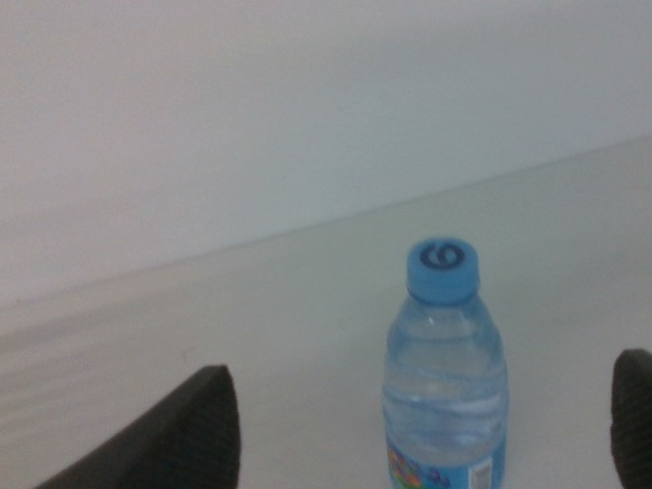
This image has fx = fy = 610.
Looking at the image, does the blue cap sit to the right of the end effector?
Yes.
Would a 300 mm advance of the TCP along its approach vector fall short of the blue cap?
No.
